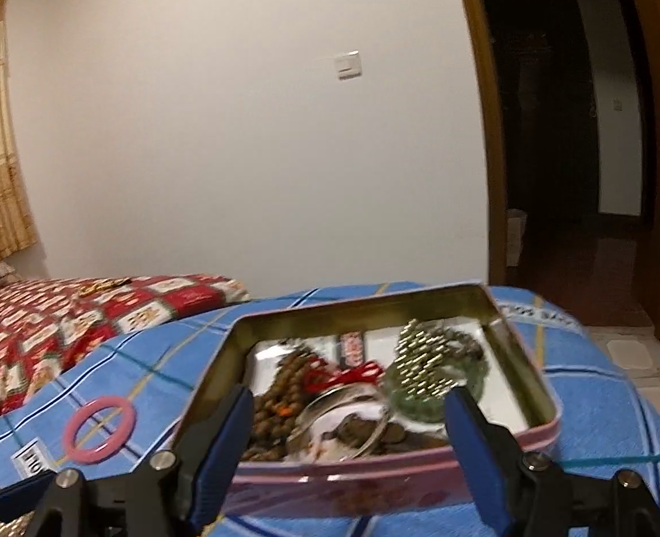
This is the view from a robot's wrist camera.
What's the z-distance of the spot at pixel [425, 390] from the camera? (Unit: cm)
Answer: 20 cm
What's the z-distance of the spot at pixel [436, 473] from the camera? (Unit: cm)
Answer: 13 cm
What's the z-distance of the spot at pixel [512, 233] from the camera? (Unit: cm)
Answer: 172 cm
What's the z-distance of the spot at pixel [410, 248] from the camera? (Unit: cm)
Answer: 131 cm
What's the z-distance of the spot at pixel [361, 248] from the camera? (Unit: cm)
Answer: 138 cm
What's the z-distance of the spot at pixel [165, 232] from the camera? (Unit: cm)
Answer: 169 cm
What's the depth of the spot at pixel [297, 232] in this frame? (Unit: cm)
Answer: 144 cm
